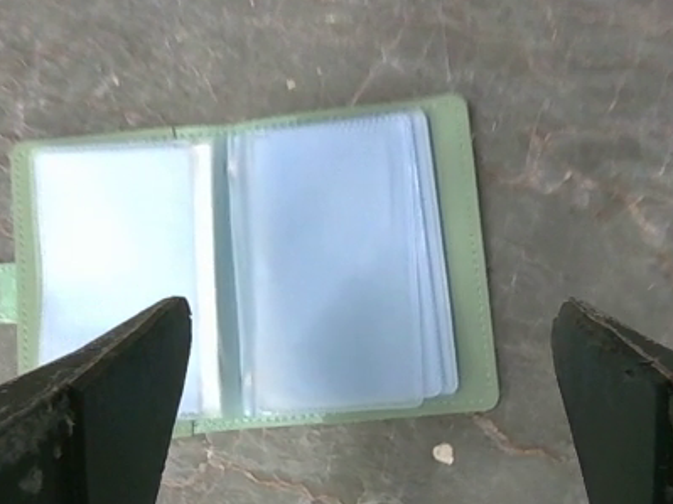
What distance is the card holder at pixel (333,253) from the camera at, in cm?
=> 21.9
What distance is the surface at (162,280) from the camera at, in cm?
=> 22.5
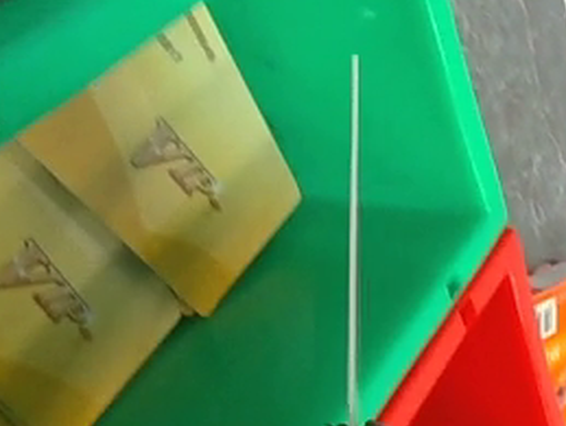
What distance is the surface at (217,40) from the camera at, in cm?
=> 24.2
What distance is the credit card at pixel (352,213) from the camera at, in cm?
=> 25.3
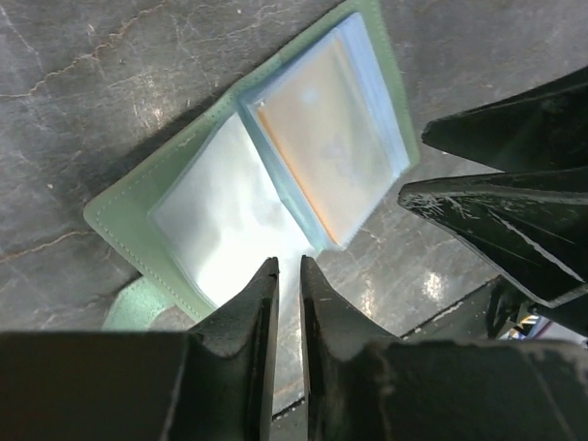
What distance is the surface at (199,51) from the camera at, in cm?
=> 14.5
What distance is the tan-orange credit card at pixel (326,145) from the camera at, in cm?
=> 17.9
